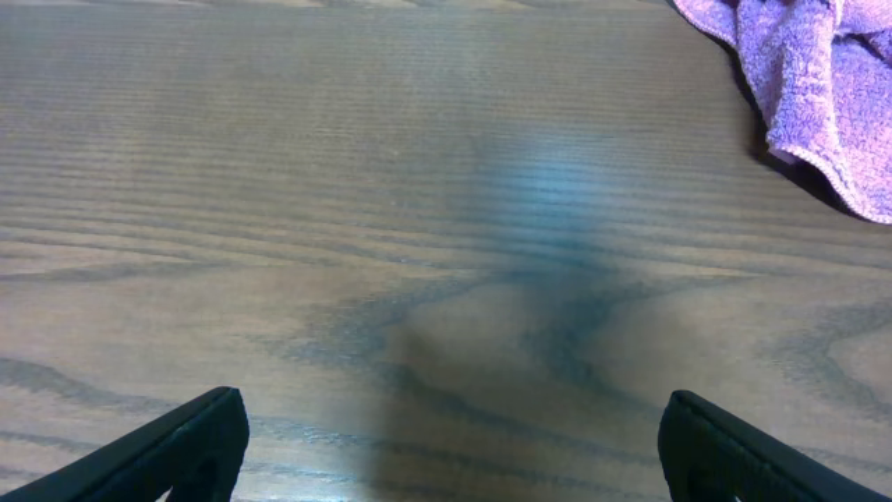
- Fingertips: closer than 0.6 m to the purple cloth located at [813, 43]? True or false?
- True
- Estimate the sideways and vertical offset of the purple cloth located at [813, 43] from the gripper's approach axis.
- Right 0.191 m, up 0.067 m
